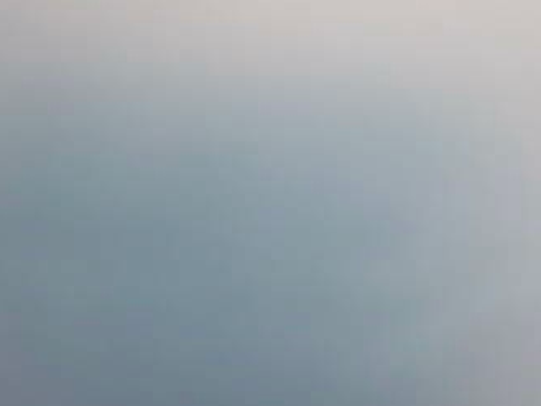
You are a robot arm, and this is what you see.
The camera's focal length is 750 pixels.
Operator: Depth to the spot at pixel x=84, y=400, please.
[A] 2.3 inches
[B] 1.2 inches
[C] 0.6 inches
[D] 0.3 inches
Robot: A
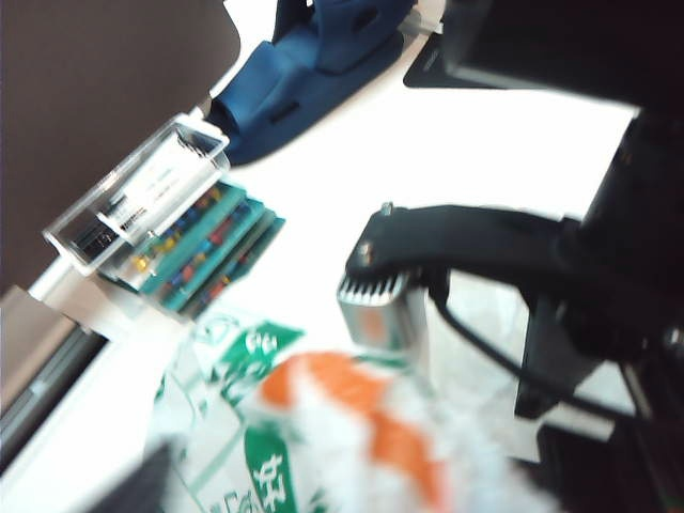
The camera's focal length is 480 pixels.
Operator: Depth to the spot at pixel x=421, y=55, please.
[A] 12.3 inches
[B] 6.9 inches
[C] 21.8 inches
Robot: C
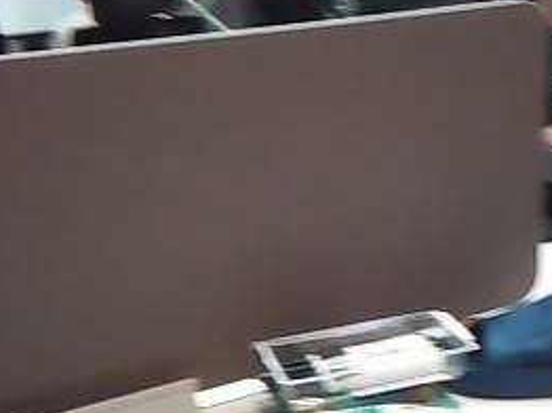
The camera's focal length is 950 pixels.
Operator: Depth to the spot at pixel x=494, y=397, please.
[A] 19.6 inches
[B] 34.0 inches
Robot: B
